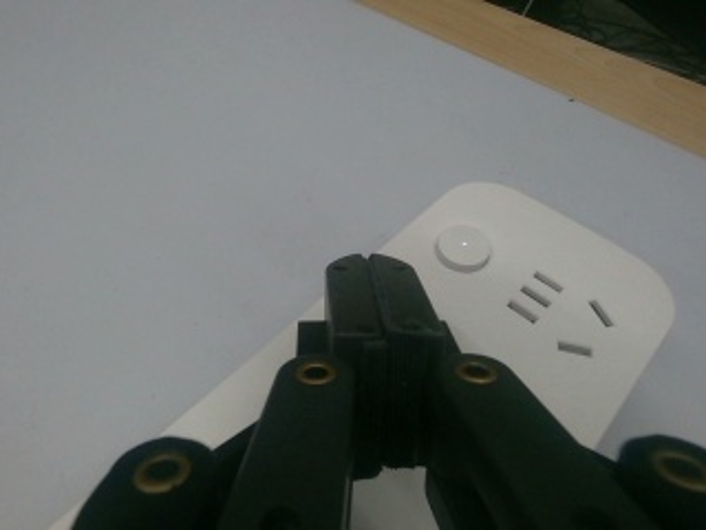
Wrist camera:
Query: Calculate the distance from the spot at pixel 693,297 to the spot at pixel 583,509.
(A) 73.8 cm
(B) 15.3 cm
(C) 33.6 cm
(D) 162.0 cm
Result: B
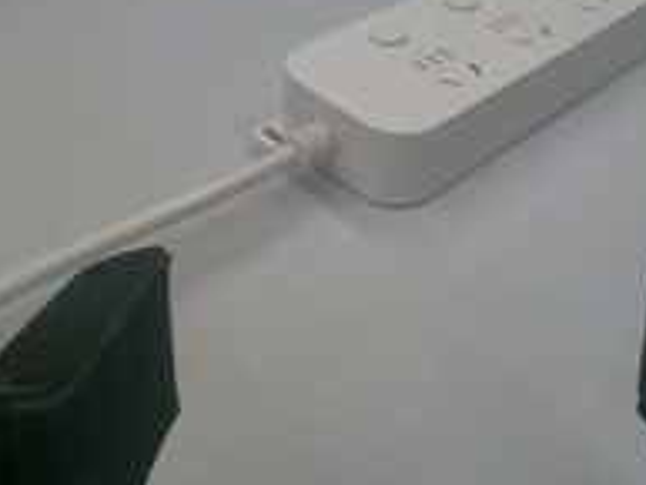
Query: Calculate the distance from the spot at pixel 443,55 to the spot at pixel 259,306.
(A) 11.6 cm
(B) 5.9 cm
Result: A
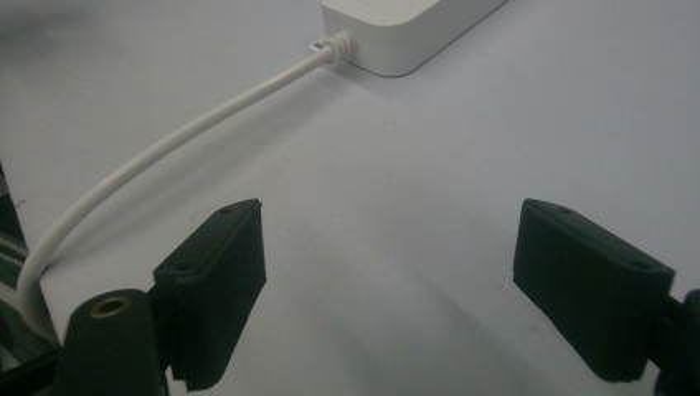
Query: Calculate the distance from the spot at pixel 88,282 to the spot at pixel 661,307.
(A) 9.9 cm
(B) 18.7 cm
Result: B
